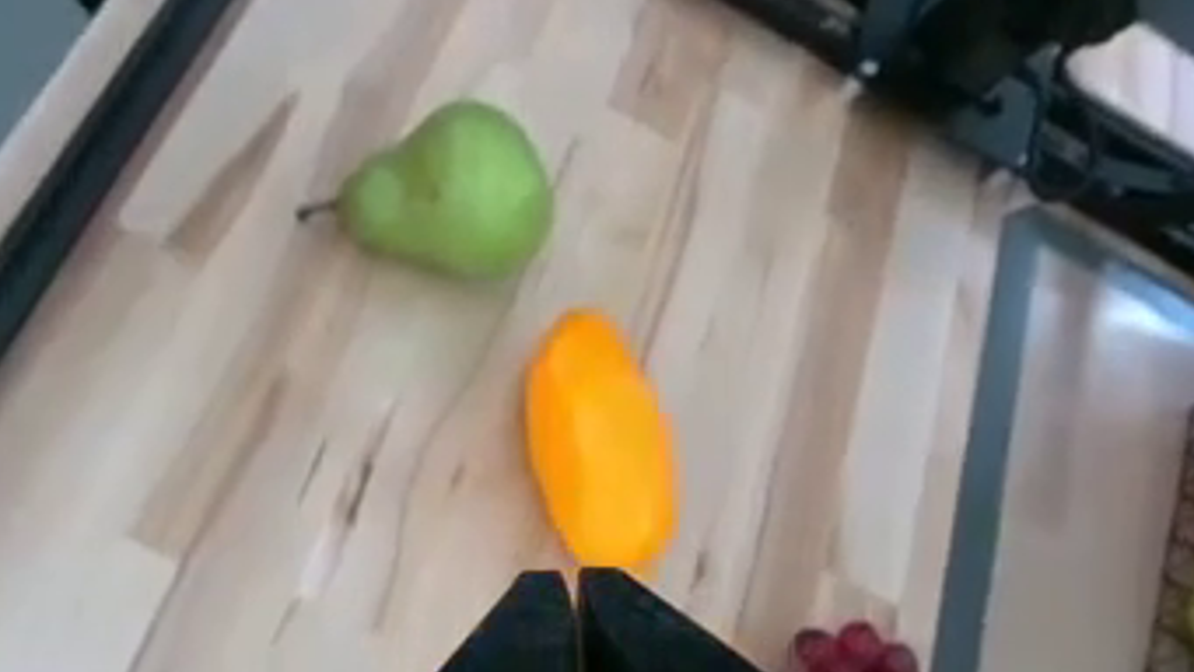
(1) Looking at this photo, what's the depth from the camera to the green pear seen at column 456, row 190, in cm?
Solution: 46.6 cm
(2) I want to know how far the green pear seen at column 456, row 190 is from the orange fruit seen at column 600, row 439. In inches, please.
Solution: 4.6 in
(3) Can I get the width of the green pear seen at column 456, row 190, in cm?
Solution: 7.7 cm
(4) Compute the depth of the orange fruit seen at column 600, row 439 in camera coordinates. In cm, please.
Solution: 46.0 cm
